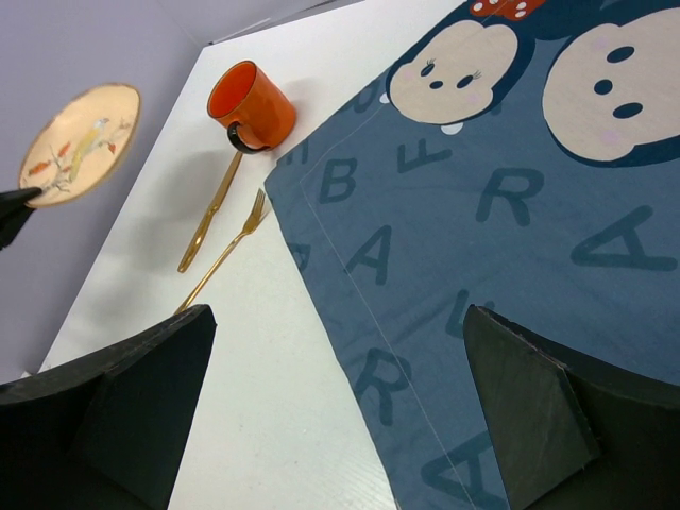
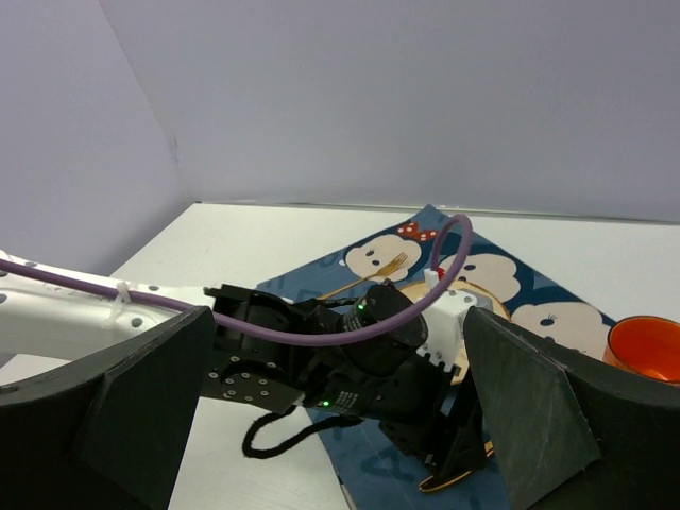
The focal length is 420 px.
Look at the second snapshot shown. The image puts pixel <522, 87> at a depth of 687 mm.
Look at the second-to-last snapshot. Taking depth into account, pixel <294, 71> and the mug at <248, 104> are 153 mm apart.
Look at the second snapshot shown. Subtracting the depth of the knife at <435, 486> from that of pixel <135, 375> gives -342 mm.
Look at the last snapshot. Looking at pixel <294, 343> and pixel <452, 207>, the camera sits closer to pixel <294, 343>.
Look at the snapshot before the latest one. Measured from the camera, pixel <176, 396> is 117 mm away.
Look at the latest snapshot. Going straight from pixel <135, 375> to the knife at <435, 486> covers 432 mm.
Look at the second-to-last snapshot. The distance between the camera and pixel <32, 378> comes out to 82 mm.
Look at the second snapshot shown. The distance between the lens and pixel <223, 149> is 1028 mm.
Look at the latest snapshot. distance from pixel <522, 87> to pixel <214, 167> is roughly 740 mm
